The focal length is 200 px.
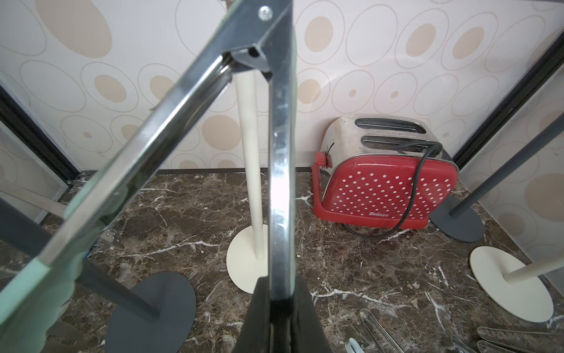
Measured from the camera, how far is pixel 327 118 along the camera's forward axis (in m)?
0.54

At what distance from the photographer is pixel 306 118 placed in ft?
1.75

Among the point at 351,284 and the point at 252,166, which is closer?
the point at 252,166

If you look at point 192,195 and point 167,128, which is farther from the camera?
point 192,195

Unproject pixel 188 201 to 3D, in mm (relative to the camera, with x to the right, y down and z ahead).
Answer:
(-232, 61, 501)

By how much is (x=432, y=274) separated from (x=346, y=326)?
22.4 centimetres

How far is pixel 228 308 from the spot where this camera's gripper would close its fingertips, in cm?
32.7

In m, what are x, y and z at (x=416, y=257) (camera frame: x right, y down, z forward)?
(0.306, 0.170, 0.441)

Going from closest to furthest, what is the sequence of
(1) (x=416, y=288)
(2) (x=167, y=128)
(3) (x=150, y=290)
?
(2) (x=167, y=128), (3) (x=150, y=290), (1) (x=416, y=288)

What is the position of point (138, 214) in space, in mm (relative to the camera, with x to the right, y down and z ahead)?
(-336, 85, 470)

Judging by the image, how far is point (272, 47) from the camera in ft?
0.24

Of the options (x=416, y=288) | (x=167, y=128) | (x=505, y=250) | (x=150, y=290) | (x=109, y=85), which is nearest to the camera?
(x=167, y=128)

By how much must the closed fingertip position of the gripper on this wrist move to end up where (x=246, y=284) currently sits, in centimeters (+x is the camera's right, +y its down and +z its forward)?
(-6.5, 14.5, 28.5)

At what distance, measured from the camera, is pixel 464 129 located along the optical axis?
0.59 metres

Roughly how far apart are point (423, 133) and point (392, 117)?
0.07m

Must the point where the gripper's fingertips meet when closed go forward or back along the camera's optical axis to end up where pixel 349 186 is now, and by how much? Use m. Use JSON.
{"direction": "forward", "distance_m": 0.301}

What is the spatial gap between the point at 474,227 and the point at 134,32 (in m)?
0.86

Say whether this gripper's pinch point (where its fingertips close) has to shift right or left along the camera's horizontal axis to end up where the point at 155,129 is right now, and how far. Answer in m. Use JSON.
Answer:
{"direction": "left", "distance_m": 0.045}

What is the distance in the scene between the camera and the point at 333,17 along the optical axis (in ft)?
1.25

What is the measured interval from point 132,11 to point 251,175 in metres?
0.37

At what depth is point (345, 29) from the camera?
1.301 feet

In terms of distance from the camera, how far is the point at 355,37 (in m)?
0.41

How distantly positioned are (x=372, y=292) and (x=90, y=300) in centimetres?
52.3

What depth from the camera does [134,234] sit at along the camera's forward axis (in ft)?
1.44

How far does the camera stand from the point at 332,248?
44.3cm

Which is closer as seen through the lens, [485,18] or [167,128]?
[167,128]

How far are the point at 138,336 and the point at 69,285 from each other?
35.4 centimetres
